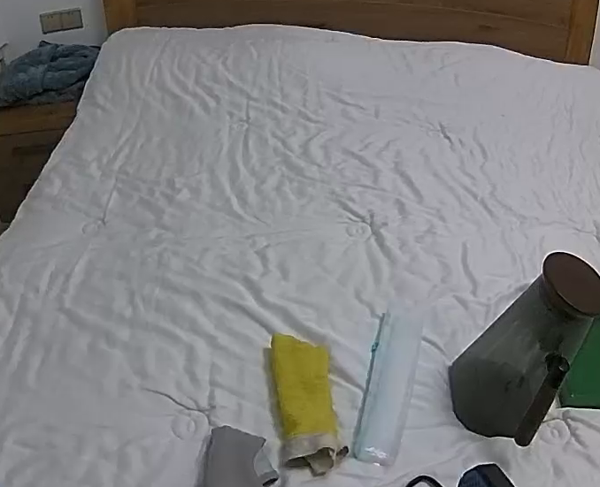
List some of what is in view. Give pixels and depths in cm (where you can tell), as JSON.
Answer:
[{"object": "yellow towel", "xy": [302, 396], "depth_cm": 61.2}, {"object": "grey face mask", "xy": [237, 486], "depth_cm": 51.5}, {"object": "clear pouch", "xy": [388, 391]}, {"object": "white bed", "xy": [306, 215], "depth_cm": 99.9}]

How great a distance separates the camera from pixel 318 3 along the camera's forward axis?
1824mm

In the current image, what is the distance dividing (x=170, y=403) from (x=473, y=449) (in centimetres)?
37.9

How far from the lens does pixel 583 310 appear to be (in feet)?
1.666

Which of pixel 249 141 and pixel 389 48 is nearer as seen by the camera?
pixel 249 141

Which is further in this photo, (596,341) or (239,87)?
(239,87)

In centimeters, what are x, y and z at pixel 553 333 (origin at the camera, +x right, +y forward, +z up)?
(27.3, 53.9, -8.6)

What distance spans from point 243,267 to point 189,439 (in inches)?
12.88

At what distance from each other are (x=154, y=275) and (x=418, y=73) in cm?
106.1

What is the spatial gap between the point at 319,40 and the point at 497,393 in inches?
52.17

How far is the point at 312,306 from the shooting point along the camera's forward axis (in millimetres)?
801

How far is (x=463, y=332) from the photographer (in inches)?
30.38

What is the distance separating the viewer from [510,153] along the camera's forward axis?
1.263 meters

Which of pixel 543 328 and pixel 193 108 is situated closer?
pixel 543 328

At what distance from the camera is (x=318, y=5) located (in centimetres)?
182.8

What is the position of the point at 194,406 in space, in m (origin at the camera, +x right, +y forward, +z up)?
(-0.127, 0.642, -0.198)

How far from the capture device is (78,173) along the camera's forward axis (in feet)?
3.617

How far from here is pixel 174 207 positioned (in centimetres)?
100.2
